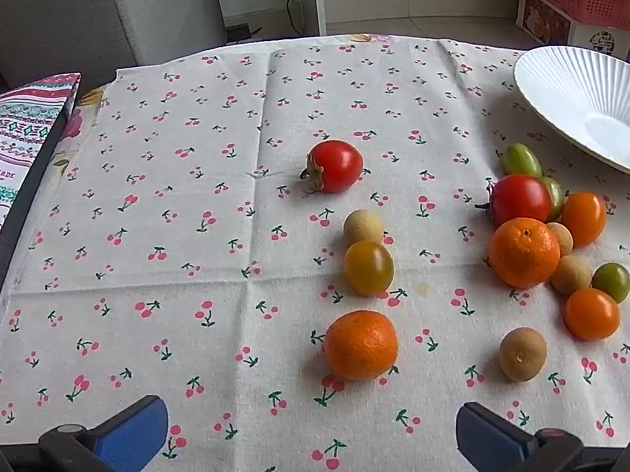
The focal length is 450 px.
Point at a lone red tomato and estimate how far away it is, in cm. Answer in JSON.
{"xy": [334, 166], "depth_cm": 29.4}
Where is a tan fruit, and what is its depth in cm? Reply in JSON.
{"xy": [523, 353], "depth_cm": 21.1}
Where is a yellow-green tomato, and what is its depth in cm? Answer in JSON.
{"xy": [369, 268], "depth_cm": 24.9}
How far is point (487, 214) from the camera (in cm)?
28.8
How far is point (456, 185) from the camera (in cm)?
30.6
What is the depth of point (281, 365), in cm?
24.4
